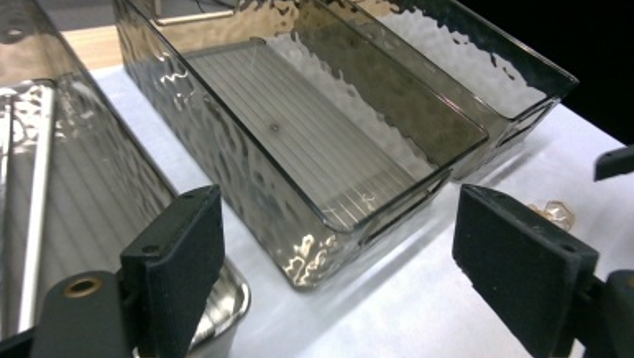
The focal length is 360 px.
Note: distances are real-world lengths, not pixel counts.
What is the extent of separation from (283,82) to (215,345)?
268 millimetres

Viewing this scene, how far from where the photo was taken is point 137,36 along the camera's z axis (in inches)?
9.97

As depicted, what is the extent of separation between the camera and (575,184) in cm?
37.0

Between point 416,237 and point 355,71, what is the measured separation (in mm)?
150

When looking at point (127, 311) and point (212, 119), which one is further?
point (212, 119)

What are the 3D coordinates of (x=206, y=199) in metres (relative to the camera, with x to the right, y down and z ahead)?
(-0.028, 0.005, 0.089)

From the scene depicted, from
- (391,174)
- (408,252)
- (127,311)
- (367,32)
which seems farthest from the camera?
(367,32)

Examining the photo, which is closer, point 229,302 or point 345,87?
point 229,302

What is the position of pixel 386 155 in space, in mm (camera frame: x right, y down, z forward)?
(62, -21, 319)

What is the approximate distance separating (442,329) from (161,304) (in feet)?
0.685

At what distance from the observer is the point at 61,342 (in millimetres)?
50

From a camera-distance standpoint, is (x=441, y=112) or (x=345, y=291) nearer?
(x=345, y=291)

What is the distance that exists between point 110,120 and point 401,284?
0.201 metres

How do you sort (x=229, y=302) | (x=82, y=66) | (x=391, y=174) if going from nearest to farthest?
(x=229, y=302) → (x=82, y=66) → (x=391, y=174)

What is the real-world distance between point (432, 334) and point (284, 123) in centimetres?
19.8

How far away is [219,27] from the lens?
349 mm

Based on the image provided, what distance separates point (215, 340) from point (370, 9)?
47.4cm

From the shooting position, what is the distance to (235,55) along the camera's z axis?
360 millimetres

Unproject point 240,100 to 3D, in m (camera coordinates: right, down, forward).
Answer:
(-0.068, -0.069, 0.315)

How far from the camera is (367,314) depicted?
0.724 ft

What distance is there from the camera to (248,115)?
12.01 inches

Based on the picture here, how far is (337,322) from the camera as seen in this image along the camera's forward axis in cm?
21.2

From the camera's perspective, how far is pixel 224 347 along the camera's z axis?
5.71 inches
